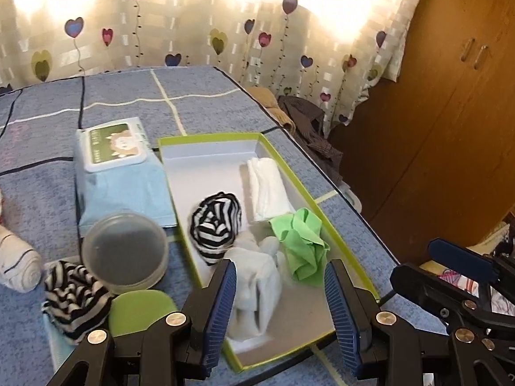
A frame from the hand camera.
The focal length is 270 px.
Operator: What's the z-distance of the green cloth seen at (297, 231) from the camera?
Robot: It's about 26.3 cm away.
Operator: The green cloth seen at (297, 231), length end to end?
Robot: Looks like 8.1 cm.
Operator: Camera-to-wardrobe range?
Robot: The wardrobe sits about 81.5 cm away.
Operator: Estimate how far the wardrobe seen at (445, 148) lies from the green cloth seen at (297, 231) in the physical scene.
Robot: It comes to 82.2 cm.
